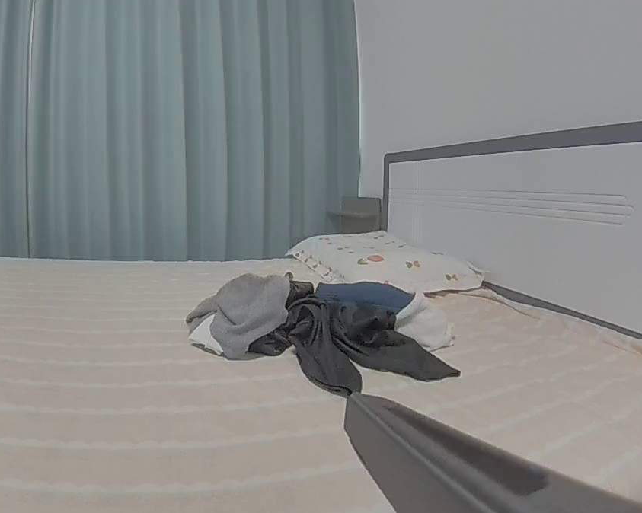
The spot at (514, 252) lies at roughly 117 centimeters from the camera.
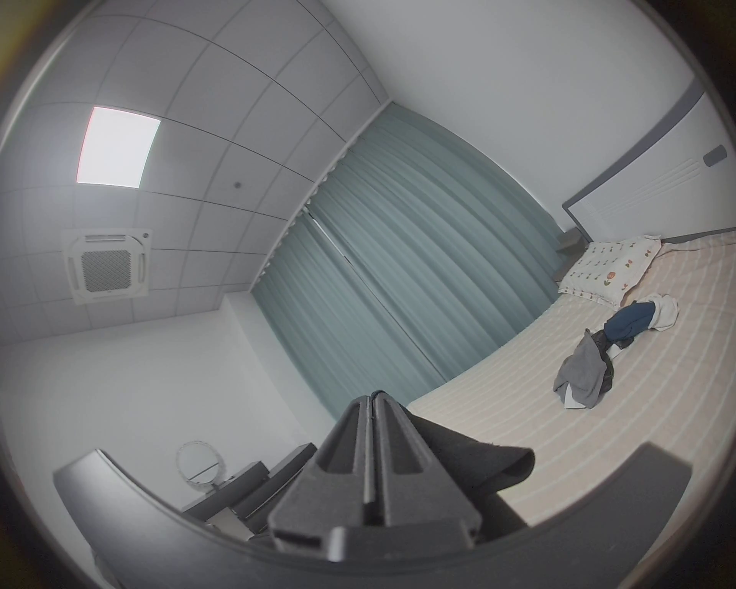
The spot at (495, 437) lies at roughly 59 centimeters from the camera.
